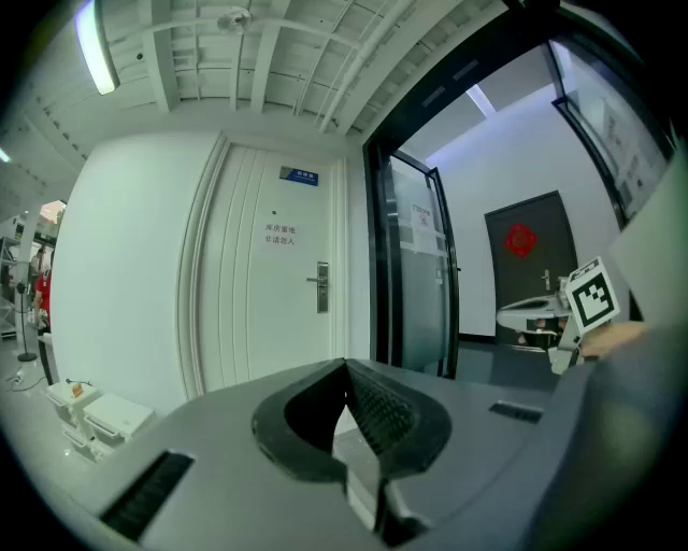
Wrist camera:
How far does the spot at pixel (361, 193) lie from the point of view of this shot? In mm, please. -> 1374 mm
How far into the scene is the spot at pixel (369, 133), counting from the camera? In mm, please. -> 1488 mm
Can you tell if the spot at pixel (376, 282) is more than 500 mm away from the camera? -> Yes
